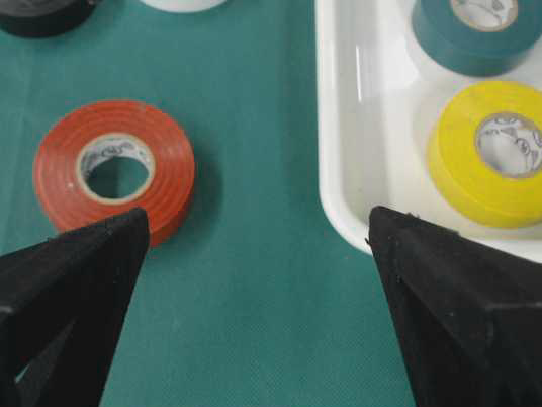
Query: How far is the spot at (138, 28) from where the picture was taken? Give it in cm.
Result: 34.8
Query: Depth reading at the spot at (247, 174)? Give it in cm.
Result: 31.9
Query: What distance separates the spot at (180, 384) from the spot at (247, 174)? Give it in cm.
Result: 10.3
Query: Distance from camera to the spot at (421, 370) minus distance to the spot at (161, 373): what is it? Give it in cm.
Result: -15.6
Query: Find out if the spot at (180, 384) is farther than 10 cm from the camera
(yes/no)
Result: Yes.
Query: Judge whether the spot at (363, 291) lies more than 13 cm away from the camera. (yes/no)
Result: Yes.
